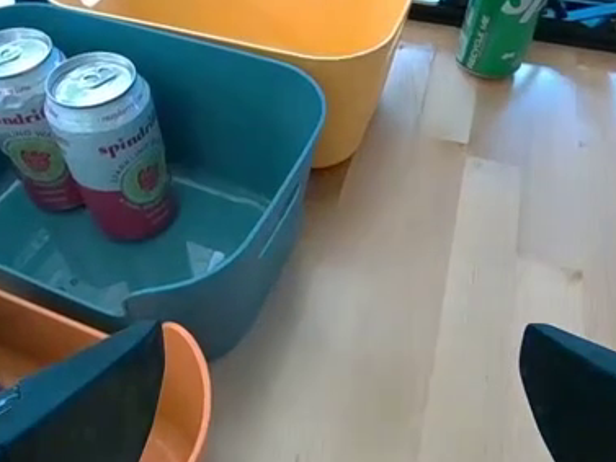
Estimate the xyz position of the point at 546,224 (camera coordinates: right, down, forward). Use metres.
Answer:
(0.186, -0.005, 0.425)

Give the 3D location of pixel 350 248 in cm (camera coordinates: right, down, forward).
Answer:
(3.1, 1.4, 40.0)

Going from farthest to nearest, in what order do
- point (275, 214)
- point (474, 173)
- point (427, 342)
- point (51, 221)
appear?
1. point (474, 173)
2. point (51, 221)
3. point (427, 342)
4. point (275, 214)

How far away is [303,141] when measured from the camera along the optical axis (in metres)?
0.353

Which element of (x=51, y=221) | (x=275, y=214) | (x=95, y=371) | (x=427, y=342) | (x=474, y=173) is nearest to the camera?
(x=95, y=371)

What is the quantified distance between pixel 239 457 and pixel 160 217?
183 millimetres

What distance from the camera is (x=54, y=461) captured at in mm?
64

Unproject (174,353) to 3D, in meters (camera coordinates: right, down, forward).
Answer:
(-0.062, 0.056, 0.238)

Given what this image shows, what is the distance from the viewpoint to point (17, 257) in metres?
0.383

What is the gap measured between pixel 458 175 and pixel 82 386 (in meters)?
0.420

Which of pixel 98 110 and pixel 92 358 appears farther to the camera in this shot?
pixel 98 110

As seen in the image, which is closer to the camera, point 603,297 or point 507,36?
point 603,297

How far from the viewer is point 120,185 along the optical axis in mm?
350

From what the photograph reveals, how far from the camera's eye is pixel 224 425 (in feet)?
1.024

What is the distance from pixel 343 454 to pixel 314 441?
0.019 meters

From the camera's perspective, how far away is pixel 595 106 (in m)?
0.522

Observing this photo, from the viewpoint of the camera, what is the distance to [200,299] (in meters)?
0.257

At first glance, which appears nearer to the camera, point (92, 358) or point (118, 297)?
point (92, 358)

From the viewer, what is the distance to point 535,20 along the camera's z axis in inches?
19.64

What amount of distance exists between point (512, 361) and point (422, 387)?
6.4 centimetres

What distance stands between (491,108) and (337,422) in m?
0.341

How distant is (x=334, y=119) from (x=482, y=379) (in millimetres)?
207

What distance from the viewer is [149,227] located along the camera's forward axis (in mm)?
387
